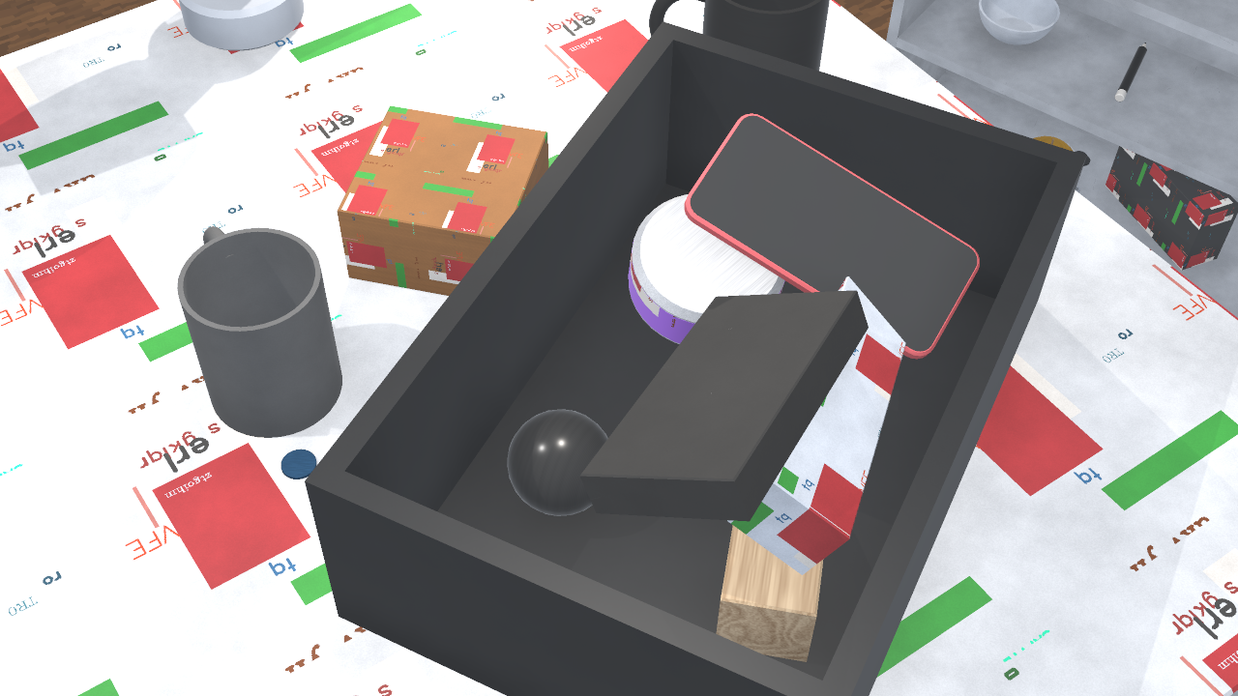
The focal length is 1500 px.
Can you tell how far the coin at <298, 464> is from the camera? Looks like 32.7 in.
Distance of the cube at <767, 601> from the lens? Maybe 28.5 in.
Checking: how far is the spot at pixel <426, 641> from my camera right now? 29.3 in, roughly.
